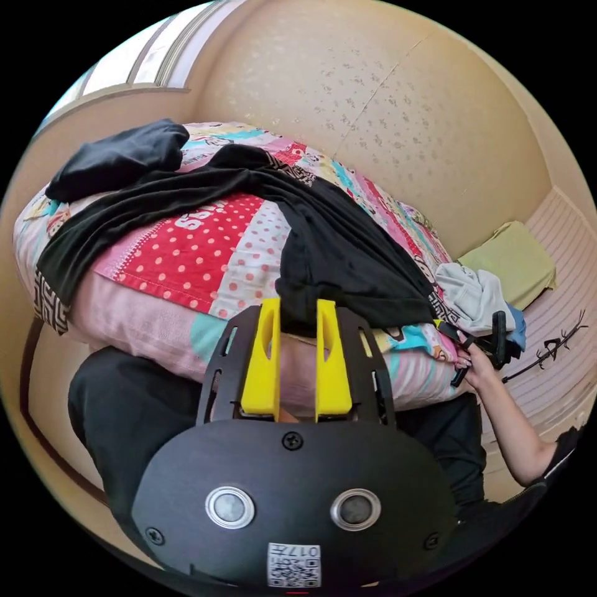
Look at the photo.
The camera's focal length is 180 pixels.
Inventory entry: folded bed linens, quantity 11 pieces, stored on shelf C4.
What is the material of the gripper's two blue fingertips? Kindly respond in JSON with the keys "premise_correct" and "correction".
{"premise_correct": false, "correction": "The gripper's two fingertips are yellow, not blue, and their material cannot be confirmed from the photo."}
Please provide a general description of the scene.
The photo shows an indoor room through a fisheye lens, with a colorful patterned cover spread over a raised, padded surface and dark clothing lying on top. A black gripper occupies the foreground, and a person's hand is visible on the right side. A wall with a faint decorative pattern stands in the background, and a window is visible at the upper left.
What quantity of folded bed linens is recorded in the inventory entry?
The inventory entry records 11 pieces of folded bed linens.
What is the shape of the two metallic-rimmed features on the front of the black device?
The two metallic-rimmed features are circular.
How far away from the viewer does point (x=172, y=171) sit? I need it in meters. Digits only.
0.204
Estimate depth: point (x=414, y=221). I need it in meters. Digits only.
1.130
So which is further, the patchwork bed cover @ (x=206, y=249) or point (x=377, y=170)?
point (x=377, y=170)
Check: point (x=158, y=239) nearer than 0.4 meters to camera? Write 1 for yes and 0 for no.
1
